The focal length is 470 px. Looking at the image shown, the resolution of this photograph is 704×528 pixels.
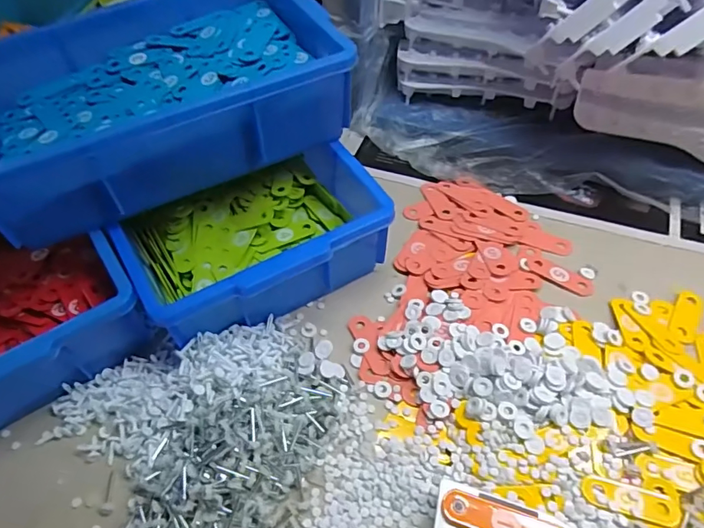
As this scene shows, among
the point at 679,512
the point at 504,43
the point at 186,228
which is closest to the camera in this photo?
the point at 679,512

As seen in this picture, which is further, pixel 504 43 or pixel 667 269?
pixel 504 43

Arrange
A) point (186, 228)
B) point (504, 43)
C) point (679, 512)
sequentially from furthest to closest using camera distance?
point (504, 43), point (186, 228), point (679, 512)

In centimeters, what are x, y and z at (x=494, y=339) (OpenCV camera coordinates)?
(13.0, 7.1, 45.0)

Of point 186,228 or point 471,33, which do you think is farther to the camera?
point 471,33

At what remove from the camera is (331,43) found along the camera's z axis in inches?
18.16

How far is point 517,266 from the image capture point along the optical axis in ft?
1.723

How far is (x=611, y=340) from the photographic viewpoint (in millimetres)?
463

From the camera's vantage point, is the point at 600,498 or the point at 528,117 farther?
the point at 528,117

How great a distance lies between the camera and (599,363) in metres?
0.441

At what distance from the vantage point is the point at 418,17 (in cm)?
64.0

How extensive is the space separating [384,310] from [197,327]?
0.190 m

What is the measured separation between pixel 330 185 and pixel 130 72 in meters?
0.256

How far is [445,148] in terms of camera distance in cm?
64.3

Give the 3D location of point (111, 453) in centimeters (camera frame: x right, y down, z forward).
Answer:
(-21.4, 16.8, 39.3)

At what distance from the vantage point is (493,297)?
489mm

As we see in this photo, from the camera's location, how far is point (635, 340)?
18.35 inches

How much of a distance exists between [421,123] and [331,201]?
19.4 centimetres

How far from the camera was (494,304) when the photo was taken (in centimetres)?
48.4

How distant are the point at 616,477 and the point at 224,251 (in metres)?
0.407

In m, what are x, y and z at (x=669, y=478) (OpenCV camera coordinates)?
(0.243, 0.167, 0.386)

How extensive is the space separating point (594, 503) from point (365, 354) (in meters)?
0.213

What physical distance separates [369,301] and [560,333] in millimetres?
185
